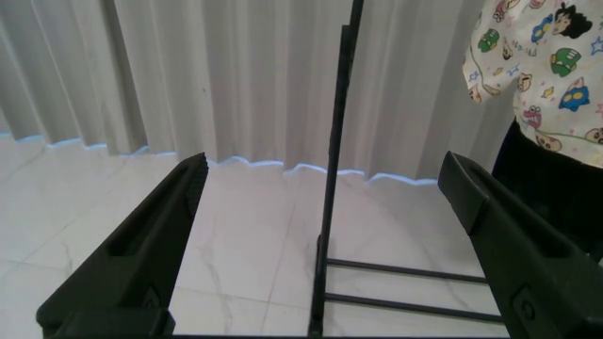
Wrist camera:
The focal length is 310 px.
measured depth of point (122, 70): 1.3 meters
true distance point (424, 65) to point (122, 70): 1.2 meters
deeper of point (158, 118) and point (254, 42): Point (158, 118)
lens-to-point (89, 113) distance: 1.4 meters
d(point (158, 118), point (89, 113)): 0.3 meters
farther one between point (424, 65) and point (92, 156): Point (92, 156)
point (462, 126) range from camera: 1.2 meters
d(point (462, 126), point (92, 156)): 1.7 meters
